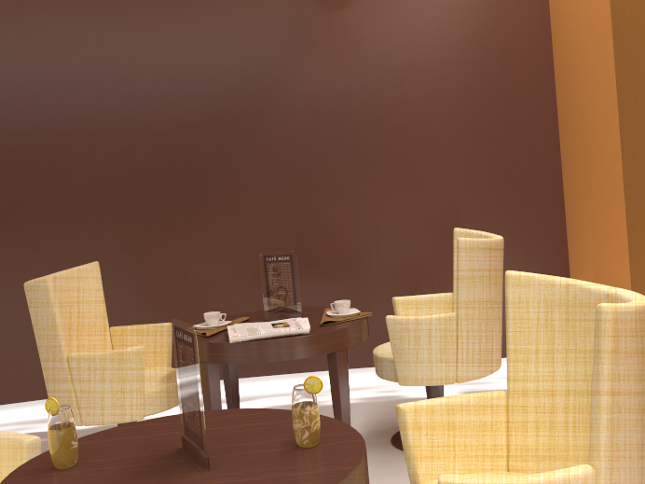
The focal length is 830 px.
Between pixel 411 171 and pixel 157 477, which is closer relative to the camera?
pixel 157 477

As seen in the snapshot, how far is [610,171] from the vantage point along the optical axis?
3.89 m

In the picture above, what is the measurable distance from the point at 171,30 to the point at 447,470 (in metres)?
3.75

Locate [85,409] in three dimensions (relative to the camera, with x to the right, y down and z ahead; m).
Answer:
(-1.03, 0.73, 3.63)

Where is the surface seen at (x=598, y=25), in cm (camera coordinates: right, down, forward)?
(131, -102, 387)

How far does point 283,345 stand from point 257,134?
7.02ft

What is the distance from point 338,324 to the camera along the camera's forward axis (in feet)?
12.2

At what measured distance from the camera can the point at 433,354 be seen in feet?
12.4

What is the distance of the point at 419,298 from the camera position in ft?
14.4

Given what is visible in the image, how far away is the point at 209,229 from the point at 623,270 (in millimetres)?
2613

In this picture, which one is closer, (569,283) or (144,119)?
(569,283)

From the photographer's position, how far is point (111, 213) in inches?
209

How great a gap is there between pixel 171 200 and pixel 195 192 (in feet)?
0.54

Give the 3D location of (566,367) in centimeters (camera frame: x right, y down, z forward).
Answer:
(66, 34, 225)

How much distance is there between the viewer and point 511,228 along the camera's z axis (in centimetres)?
524

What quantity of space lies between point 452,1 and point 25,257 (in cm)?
314

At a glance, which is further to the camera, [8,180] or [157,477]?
[8,180]

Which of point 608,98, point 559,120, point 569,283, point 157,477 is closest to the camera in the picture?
point 157,477

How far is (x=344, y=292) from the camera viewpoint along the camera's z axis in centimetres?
535

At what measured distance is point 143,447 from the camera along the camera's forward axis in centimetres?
215

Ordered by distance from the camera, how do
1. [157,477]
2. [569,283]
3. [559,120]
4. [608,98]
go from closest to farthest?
[157,477] → [569,283] → [608,98] → [559,120]

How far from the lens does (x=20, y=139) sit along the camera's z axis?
205 inches

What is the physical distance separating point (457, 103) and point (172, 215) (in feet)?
6.41
